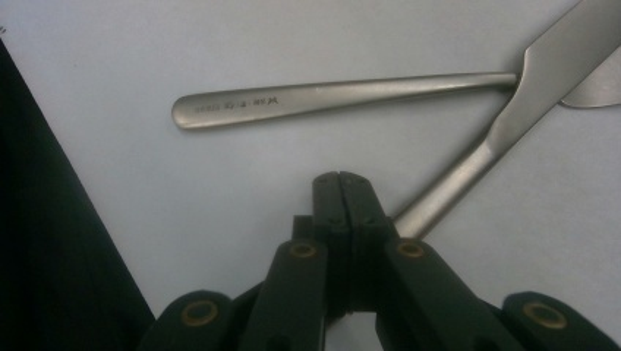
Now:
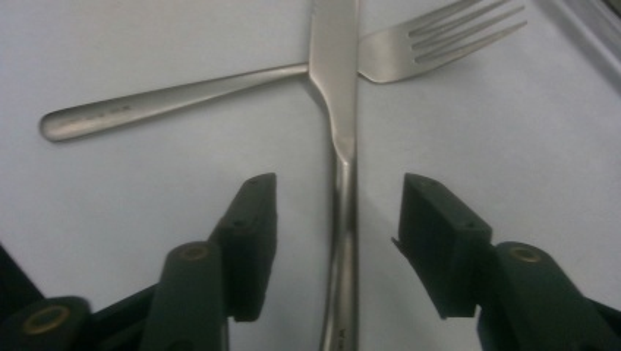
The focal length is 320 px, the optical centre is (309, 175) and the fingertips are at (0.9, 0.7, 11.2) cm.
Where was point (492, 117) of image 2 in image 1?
out of view
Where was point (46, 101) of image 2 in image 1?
[182, 83]
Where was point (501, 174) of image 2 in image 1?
out of view
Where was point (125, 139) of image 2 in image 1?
[263, 136]
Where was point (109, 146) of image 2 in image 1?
[243, 142]
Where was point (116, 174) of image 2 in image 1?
[247, 175]
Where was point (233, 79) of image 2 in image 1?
[401, 82]
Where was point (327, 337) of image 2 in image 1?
out of view
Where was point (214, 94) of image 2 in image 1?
[374, 96]
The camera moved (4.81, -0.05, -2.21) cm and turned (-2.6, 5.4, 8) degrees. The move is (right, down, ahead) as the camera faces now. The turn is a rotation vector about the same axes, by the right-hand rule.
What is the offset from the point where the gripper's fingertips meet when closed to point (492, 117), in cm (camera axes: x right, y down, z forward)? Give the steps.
Same point in image 1: out of view, so can't triangulate
Estimated depth ~ 13.9 cm
Right of the camera = (x - centre x) * depth / focal length = (492 - 309) * 13.9 / 320 = 7.9 cm
Down from the camera = (y - centre y) * depth / focal length = (117 - 175) * 13.9 / 320 = -2.5 cm
Offset = (right, down, depth) - fingertips = (7.9, -2.5, 13.9) - (0.9, 0.7, 11.2) = (7.0, -3.2, 2.7) cm
If I closed now, would that point be between the fingertips? no
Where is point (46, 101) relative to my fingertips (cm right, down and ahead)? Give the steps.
Same point in image 1: (182, 83)
Lens distortion: small
With the camera's turn undone = (182, 83) rotated by (2.6, -5.4, -8) degrees = (130, 84)
Parallax in x = 130 - 46 = 84 px
Pixels from centre = 130 - 309 = -179 px
Depth = (focal length * move right - pixels from centre * move ahead) / parallax = (320 * 4.81 - (-179) * (-2.21)) / 84 = (1539.2 - 395.59) / 84 = 1143.61 / 84 = 13.6 cm
Right of the camera ~ -11.4 cm
Down from the camera ~ -3.2 cm
Offset = (right, down, depth) - fingertips = (-11.4, -3.2, 13.6) - (0.9, 0.7, 11.2) = (-12.3, -3.9, 2.4) cm
If I closed now, would that point be between the fingertips? no
